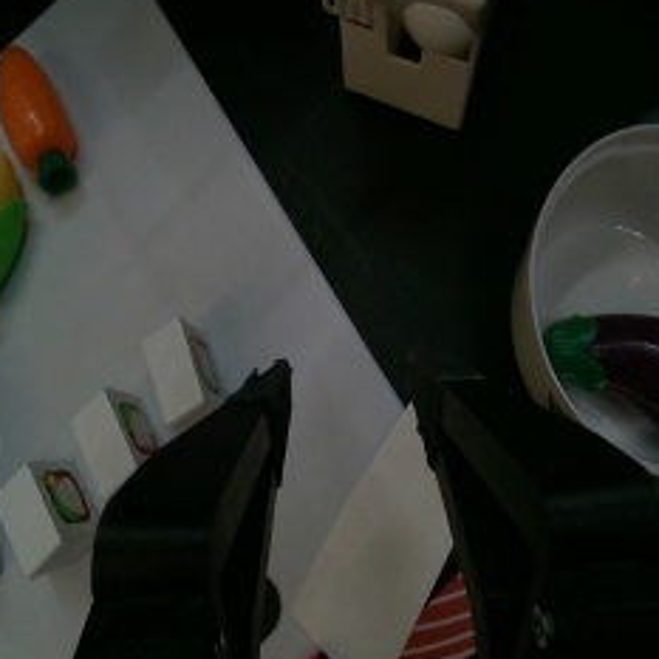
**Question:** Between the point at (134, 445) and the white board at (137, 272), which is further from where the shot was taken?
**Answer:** The white board at (137, 272)

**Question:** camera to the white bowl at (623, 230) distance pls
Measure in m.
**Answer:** 0.234 m

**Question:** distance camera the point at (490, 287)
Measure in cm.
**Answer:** 24.0 cm

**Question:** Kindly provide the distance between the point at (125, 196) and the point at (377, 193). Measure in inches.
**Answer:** 6.2 in

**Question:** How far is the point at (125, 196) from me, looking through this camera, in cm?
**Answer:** 27.8 cm

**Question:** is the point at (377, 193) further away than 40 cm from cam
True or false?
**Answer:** False

